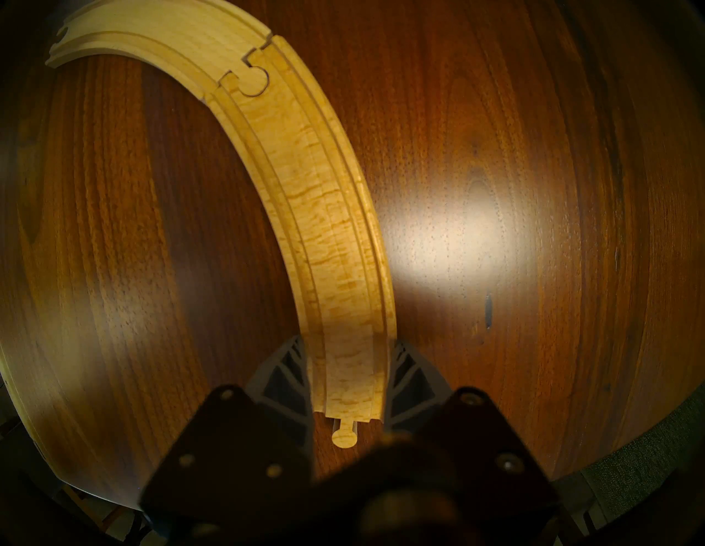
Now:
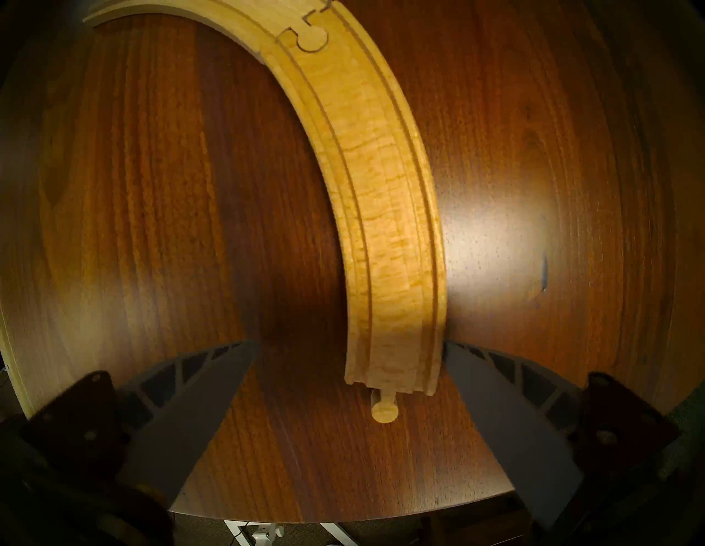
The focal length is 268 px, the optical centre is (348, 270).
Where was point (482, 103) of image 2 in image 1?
[424, 141]
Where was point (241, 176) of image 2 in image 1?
[188, 222]
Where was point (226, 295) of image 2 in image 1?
[182, 332]
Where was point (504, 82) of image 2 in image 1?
[450, 115]
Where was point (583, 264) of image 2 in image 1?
[533, 301]
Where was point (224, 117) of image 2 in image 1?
[170, 164]
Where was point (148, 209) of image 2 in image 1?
[109, 252]
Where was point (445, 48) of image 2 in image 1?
[387, 82]
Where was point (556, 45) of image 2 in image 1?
[516, 65]
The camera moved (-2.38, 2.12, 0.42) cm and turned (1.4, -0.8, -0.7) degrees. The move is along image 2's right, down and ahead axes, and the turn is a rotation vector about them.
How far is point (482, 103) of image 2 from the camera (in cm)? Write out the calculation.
Same point in image 1: (424, 141)
Lens distortion: too large to triangulate
Depth ≈ 10.4 cm
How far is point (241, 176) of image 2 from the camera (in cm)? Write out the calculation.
Same point in image 1: (188, 222)
Lens distortion: small
With the camera's turn undone = (188, 222) rotated by (-1.4, 0.8, 0.7) degrees = (194, 227)
Parallax in y = 227 − 176 = 51 px
Pixels from centre = 227 − 270 = -43 px
Depth = (focal length × move down − pixels from centre × move ahead) ÷ parallax = (268 × 2.12 − (-43) × 0.42) ÷ 51 = (568.16 − (-18.06)) ÷ 51 = 586.22 ÷ 51 = 11.5 cm
